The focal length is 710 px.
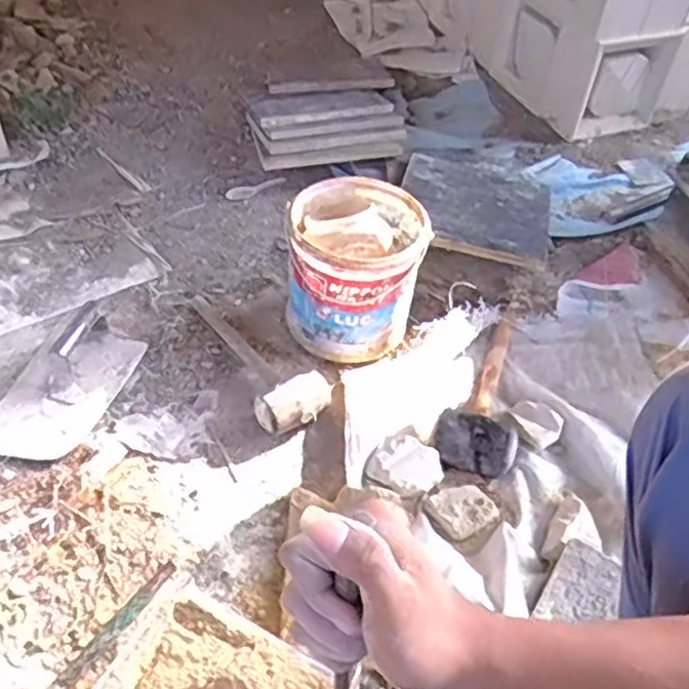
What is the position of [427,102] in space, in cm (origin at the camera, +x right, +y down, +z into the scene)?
(17.1, -50.4, 146.8)

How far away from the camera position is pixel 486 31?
1.474m

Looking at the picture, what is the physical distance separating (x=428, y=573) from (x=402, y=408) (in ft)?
1.993

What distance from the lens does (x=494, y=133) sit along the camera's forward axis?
144.1cm

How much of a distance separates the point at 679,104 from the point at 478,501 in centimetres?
103.9

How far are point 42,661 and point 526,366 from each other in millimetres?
696

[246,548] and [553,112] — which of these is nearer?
[246,548]

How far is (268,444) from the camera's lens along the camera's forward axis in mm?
899

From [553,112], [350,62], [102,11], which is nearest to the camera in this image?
[553,112]

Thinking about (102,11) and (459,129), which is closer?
(459,129)

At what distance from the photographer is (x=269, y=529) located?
81.4 centimetres

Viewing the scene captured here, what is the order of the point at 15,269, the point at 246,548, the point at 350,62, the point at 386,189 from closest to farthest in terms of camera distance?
the point at 246,548
the point at 386,189
the point at 15,269
the point at 350,62

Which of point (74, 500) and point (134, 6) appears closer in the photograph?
point (74, 500)

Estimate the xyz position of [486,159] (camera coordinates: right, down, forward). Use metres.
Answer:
(0.262, -0.342, 1.304)

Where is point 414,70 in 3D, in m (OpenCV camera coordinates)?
(0.154, -0.602, 1.552)

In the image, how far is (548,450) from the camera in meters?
0.910

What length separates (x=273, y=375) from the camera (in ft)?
3.140

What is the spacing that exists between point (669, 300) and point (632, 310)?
0.065 meters

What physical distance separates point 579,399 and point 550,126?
27.10 inches

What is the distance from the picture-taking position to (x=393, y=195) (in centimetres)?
97.1

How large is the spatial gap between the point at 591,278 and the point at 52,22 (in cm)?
134.3

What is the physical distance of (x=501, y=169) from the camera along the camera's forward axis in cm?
127.0

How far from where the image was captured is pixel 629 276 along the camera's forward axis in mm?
1141
